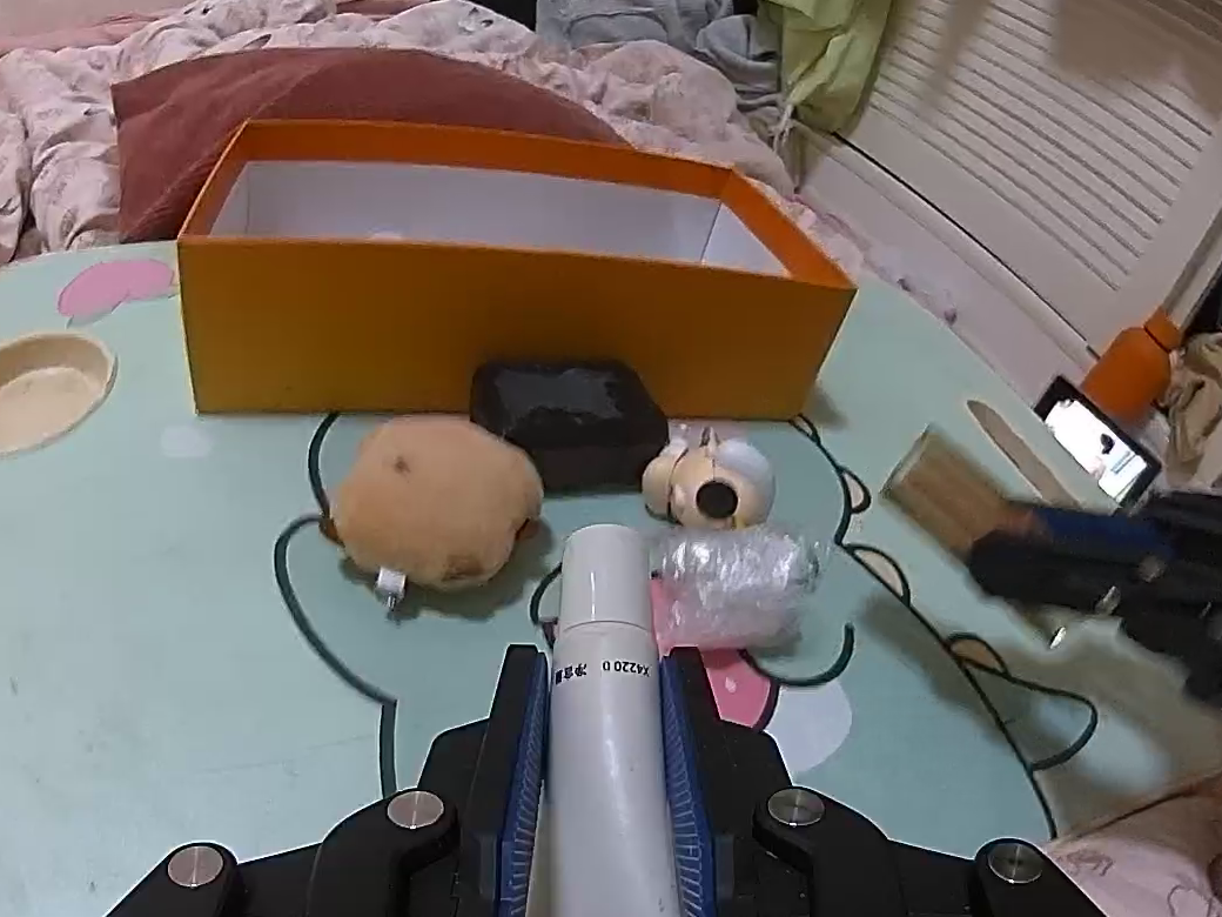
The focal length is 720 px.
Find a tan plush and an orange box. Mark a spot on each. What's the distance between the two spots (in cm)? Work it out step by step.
Tan plush: at (434, 502), depth ≈ 17.9 cm
Orange box: at (349, 263), depth ≈ 19.8 cm
Difference across the image ≈ 7.7 cm
Depth difference = 19.8 − 17.9 = 1.9 cm
Total distance = √(difference across the image² + depth difference²) = √(7.7² + 1.9²) = 7.9 cm
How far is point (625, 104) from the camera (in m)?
0.804
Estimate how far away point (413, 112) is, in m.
0.334
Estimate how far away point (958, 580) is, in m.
0.247
